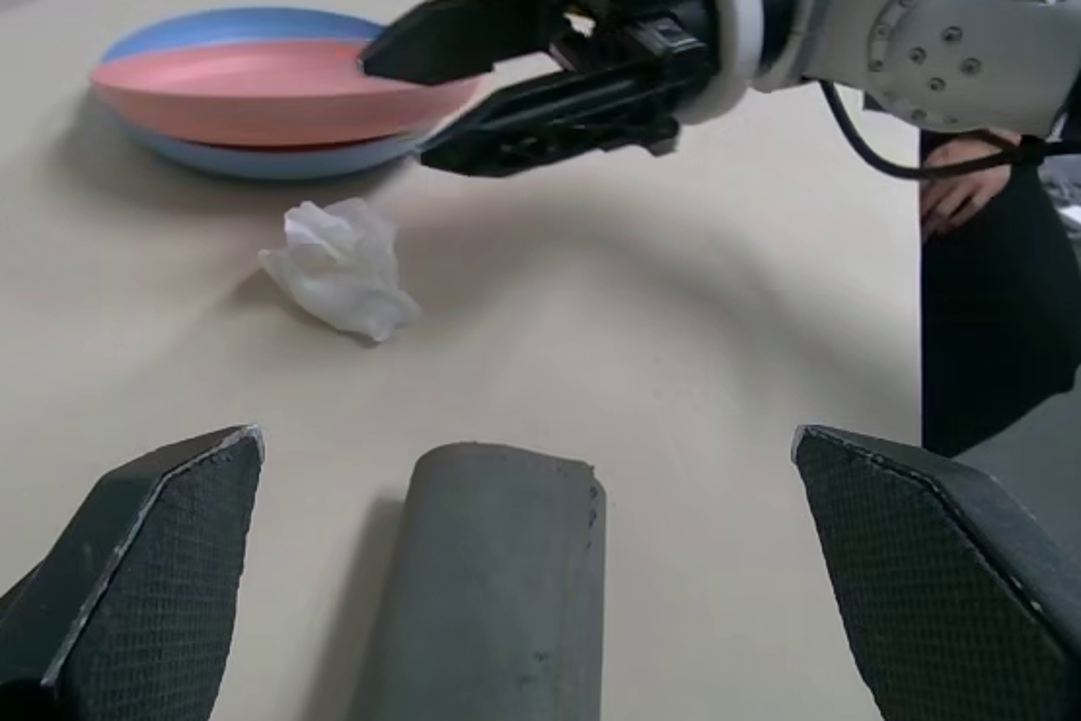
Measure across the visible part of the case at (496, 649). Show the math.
Real size ≈ 5.6 cm
Endpoints: (368, 645), (602, 654)
Size in pixels = √((602 - 368)² + (654 - 645)²) = 234 px
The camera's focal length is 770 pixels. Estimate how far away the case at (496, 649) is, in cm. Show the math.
Distance = focal length · real size / size in pixels = 770 · 5.6 / 234 = 18.4 cm
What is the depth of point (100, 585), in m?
0.06
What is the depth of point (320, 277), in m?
0.30
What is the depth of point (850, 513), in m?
0.09
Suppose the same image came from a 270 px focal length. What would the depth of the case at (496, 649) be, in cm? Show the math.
Distance = focal length · real size / size in pixels = 270 · 5.6 / 234 = 6.5 cm
